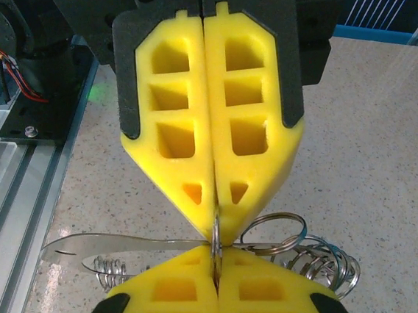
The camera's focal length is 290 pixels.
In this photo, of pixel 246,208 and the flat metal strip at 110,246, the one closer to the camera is pixel 246,208.
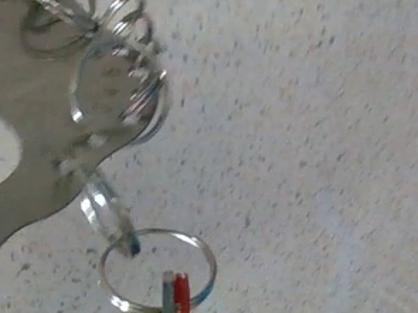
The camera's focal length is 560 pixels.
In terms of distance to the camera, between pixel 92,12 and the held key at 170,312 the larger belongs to pixel 92,12.
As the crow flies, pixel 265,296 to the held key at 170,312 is 28.5 centimeters.
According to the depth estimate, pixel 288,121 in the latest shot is 30.3 centimeters from the camera.
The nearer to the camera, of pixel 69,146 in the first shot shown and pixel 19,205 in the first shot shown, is pixel 19,205 in the first shot shown.
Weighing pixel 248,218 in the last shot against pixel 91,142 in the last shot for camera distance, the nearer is pixel 91,142 in the last shot.
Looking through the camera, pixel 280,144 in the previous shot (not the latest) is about 7.6 centimeters away.
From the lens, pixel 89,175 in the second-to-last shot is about 32.0 centimeters away.
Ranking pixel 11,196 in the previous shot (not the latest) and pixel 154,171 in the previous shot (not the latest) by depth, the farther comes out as pixel 11,196 in the previous shot (not the latest).
